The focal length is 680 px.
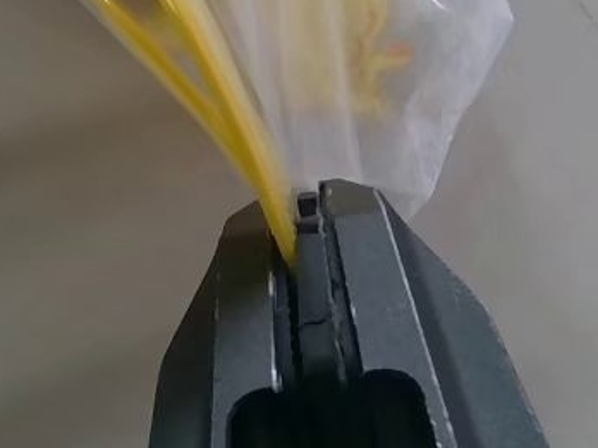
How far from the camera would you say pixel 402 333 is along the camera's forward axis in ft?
0.212

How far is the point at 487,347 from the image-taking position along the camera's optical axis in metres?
0.065

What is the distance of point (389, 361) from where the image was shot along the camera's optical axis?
0.062 m

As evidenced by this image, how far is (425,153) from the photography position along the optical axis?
0.453ft

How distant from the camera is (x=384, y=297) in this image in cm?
6.7

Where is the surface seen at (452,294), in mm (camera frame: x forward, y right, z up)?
(69, 15, -7)

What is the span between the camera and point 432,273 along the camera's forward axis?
0.071 m

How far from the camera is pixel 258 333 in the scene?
2.61 inches

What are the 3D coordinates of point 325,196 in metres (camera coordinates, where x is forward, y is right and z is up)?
(0.080, 0.003, 0.003)

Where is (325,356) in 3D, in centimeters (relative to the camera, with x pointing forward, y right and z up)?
(6.7, 0.3, -1.3)

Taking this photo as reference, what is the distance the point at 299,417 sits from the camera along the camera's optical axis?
66 millimetres

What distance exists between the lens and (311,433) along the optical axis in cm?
6.8
